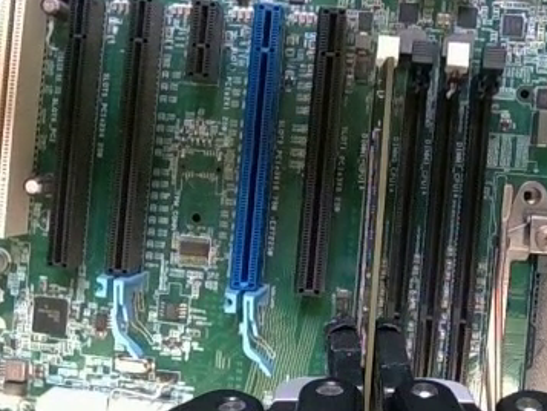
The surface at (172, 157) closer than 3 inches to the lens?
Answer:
No
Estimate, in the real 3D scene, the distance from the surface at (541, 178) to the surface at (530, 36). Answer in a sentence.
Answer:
I get 1.8 inches.
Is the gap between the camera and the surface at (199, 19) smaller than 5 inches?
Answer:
No
